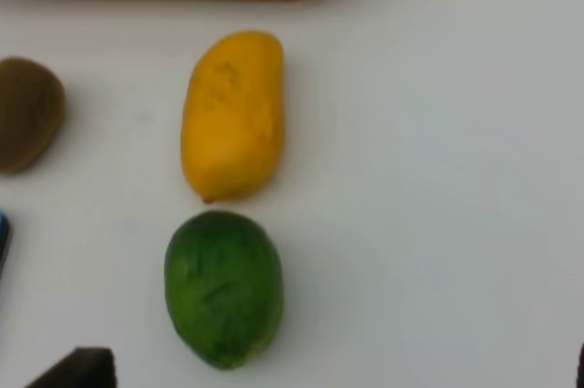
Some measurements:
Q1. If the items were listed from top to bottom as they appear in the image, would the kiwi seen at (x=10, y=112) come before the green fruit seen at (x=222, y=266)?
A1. Yes

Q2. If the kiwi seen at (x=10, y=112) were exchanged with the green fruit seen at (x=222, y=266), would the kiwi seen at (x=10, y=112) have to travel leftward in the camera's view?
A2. No

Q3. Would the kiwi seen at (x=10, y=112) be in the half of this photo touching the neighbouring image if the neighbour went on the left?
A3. Yes

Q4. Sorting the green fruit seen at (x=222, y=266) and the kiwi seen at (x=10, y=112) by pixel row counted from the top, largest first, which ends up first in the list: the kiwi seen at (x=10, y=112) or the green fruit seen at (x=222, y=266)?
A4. The green fruit

